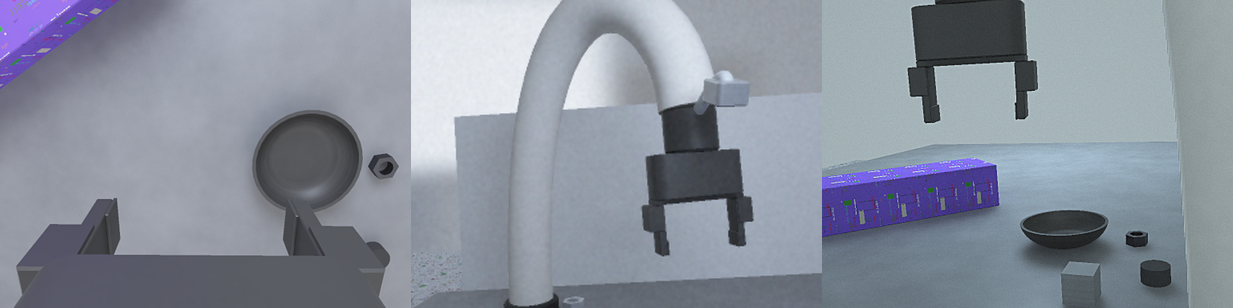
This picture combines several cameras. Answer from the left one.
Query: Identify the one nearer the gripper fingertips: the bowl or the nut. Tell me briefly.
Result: Between the bowl and the nut, my fingertips are closest to the bowl.
